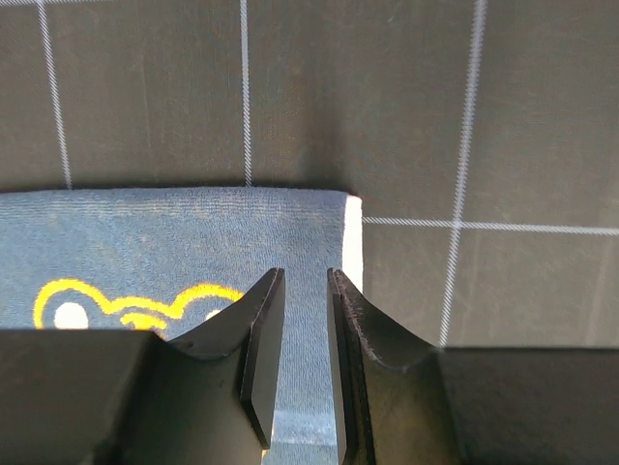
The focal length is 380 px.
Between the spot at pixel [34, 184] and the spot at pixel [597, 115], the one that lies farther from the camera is the spot at pixel [34, 184].
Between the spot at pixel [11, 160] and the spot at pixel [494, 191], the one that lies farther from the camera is the spot at pixel [11, 160].
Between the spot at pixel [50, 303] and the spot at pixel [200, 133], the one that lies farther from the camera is the spot at pixel [50, 303].
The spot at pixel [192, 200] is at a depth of 196 millimeters.
